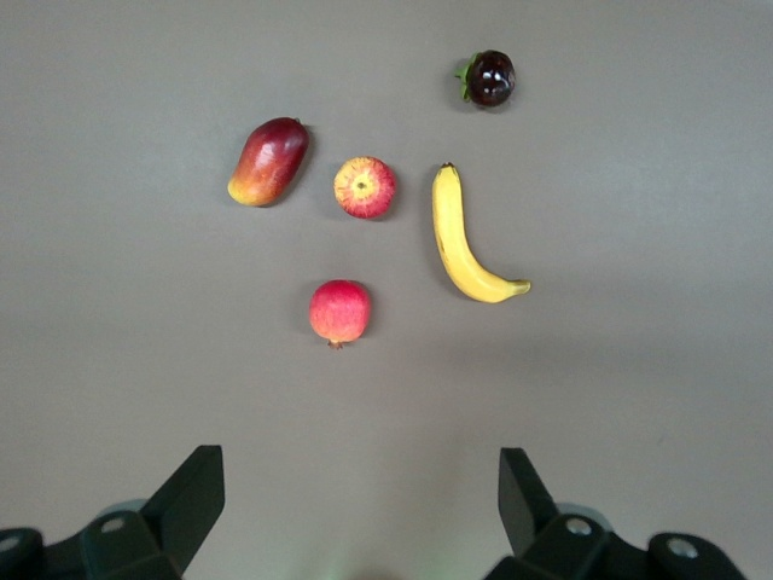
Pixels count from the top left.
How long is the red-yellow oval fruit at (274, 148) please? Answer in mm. 113 mm
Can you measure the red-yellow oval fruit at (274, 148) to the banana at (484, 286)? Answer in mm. 302 mm
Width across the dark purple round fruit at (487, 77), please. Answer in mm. 59 mm
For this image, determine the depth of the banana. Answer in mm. 585 mm
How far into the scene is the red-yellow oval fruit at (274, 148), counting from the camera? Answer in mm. 543 mm
